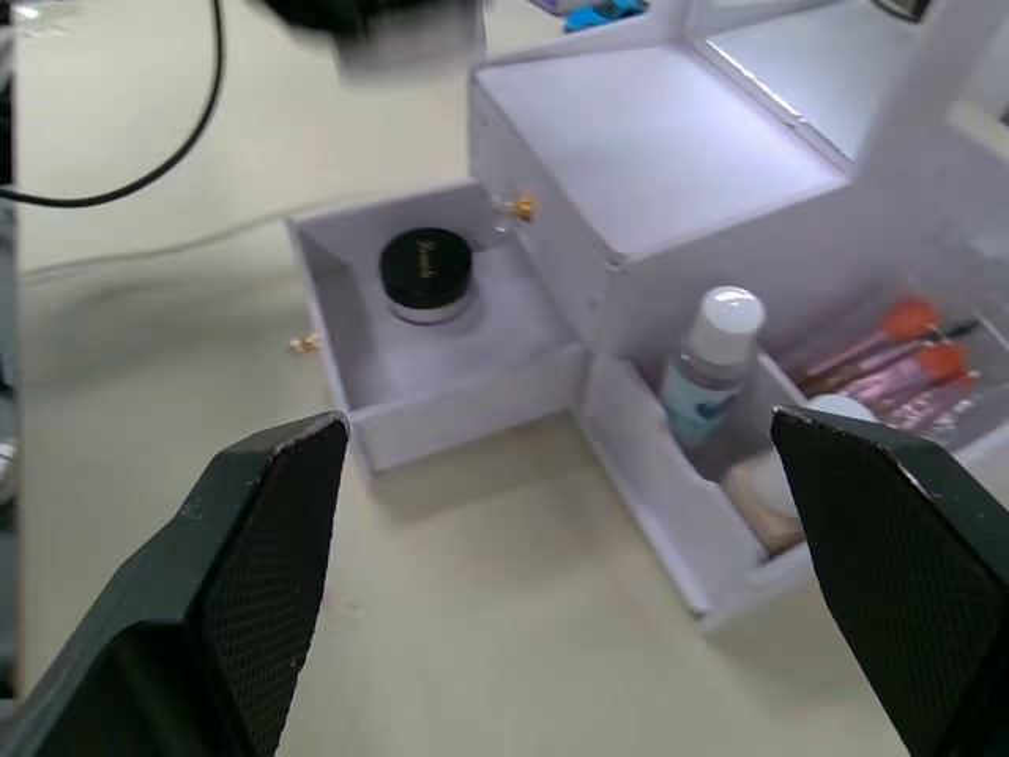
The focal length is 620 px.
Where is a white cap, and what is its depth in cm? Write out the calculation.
Pixel: (730, 314)
Edge pixels: (712, 361), (741, 289)
Size in pixels = √((741 − 712)² + (361 − 289)²) = 78 px
Physical size ≈ 2.9 cm
Distance from the camera = focal length × physical size ÷ size in pixels = 620 × 2.9 ÷ 78 = 23.1 cm
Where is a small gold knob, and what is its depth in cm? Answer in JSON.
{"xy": [524, 208], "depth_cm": 29.5}
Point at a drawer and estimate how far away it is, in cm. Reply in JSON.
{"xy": [401, 410], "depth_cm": 26.7}
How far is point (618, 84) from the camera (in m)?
0.318
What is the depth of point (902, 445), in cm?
7.6
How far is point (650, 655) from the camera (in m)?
0.266
